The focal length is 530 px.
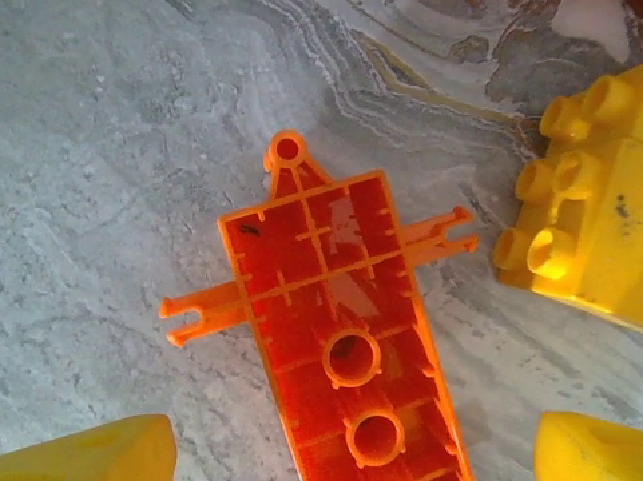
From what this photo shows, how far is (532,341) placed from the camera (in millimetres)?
125

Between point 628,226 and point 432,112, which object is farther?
point 432,112

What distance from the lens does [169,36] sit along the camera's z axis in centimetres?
11.4

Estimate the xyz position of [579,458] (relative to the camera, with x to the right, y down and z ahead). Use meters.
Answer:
(0.037, 0.032, 0.073)

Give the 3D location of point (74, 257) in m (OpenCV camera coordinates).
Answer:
(-0.052, 0.004, 0.113)

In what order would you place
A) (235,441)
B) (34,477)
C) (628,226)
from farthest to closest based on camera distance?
(235,441) → (628,226) → (34,477)

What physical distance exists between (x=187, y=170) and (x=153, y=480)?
62mm

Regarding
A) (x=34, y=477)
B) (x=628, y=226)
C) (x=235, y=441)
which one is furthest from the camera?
(x=235, y=441)

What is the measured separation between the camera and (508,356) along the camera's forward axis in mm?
124

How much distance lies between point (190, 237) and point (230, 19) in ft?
0.16

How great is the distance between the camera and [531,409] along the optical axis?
4.92 inches

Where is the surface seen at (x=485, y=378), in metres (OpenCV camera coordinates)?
(0.039, 0.033, 0.123)

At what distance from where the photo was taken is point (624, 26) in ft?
0.41

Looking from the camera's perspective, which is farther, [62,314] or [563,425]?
[62,314]

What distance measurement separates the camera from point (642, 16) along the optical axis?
12.7 centimetres

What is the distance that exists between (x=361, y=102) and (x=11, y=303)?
87 mm

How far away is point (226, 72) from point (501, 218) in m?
0.07

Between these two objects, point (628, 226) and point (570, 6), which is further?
point (570, 6)

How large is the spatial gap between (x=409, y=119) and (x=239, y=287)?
5.7 centimetres

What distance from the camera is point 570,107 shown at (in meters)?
0.11

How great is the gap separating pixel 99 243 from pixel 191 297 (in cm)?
3.2

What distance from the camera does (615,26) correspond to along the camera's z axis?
126mm

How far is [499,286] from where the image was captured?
0.12 meters
